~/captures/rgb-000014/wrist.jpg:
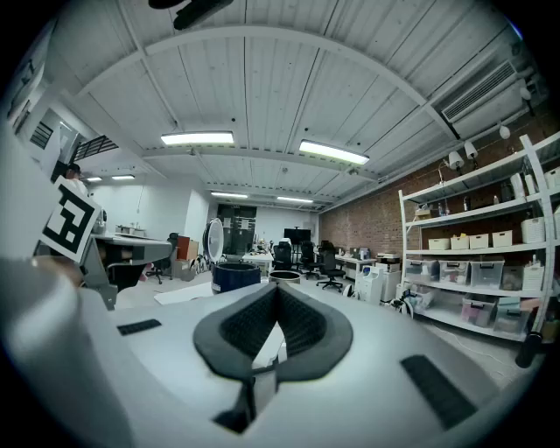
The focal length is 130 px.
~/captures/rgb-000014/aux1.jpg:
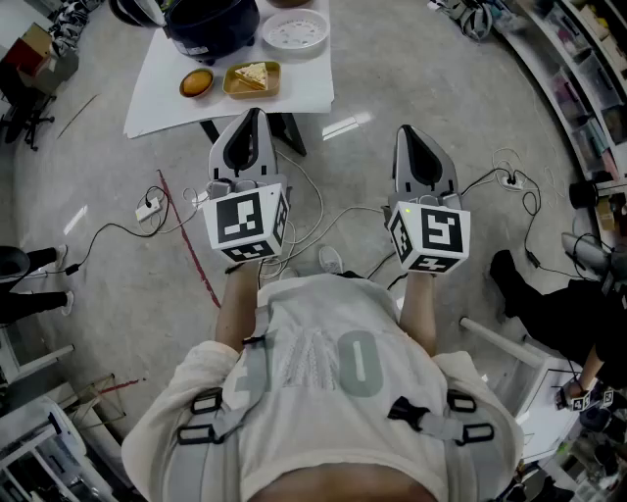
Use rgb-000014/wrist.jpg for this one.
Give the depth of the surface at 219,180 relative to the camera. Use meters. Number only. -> 3.87
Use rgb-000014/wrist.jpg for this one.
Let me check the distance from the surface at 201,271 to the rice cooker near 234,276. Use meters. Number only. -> 3.49
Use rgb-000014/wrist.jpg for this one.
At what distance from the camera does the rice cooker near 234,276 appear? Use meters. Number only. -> 0.60
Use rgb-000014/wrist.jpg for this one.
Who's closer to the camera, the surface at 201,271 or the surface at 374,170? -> surface at 374,170
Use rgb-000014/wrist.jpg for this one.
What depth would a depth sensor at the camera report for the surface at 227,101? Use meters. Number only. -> 1.35
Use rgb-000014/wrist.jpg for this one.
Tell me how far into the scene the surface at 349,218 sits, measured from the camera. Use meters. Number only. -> 3.97
